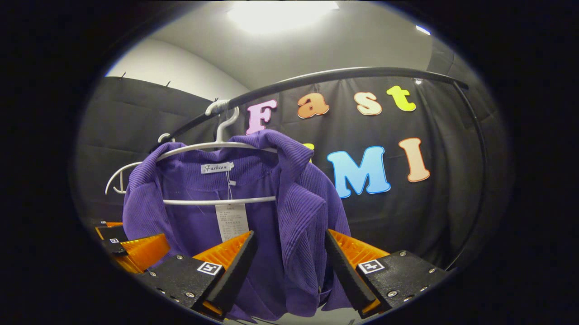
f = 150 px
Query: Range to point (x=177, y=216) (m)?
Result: ~0.176 m
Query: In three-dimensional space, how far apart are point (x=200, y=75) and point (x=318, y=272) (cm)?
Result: ~224.6 cm
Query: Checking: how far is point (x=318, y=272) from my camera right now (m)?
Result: ~0.182 m
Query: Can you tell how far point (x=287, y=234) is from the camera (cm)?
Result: ~14.1 cm
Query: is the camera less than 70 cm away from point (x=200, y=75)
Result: No
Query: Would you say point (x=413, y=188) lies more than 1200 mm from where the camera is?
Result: No
